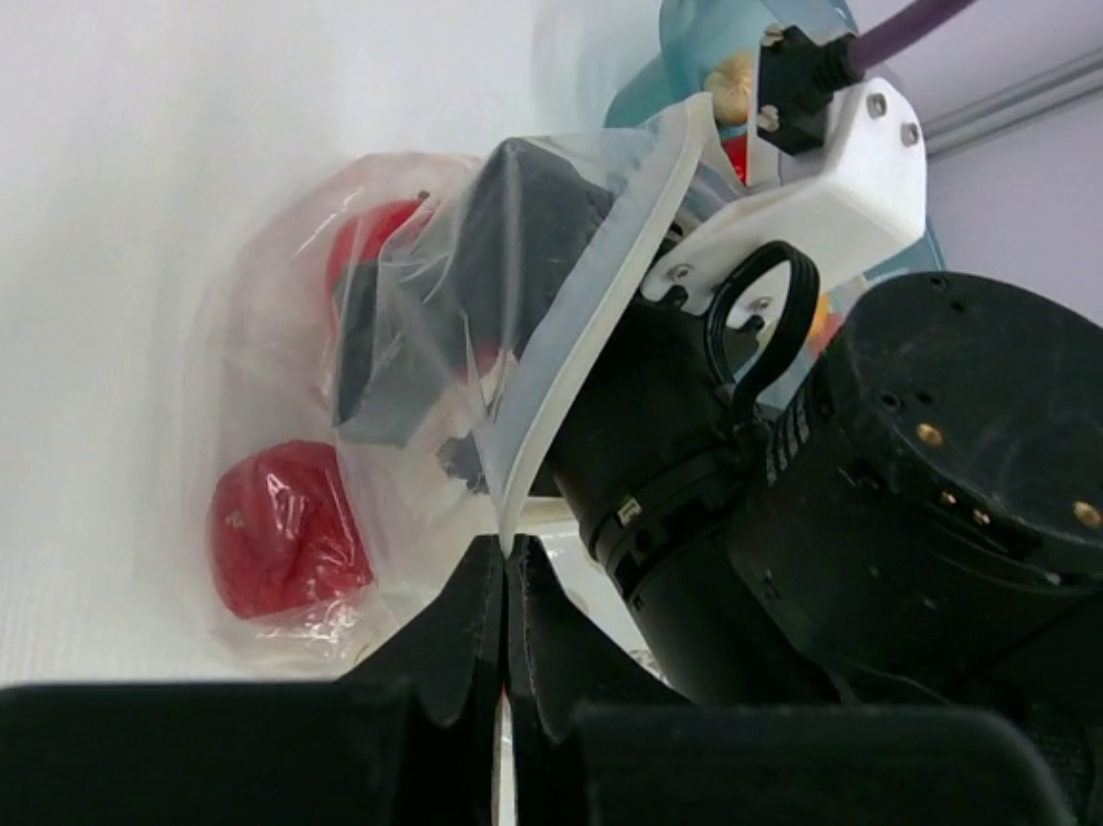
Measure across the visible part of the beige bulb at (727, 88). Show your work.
Actual size ~ 4.4 cm
Endpoints: (724, 125), (731, 56)
Apparent size = sqrt((731 - 724)**2 + (125 - 56)**2) = 69 px
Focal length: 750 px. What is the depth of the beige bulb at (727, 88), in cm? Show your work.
Distance = focal length * actual size / apparent size = 750 * 4.4 / 69 = 47.8 cm
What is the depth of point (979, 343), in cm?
11.2
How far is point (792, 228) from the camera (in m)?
0.180
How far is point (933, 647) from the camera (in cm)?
12.2
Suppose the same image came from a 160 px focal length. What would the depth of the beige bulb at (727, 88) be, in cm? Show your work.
Distance = focal length * actual size / apparent size = 160 * 4.4 / 69 = 10.2 cm
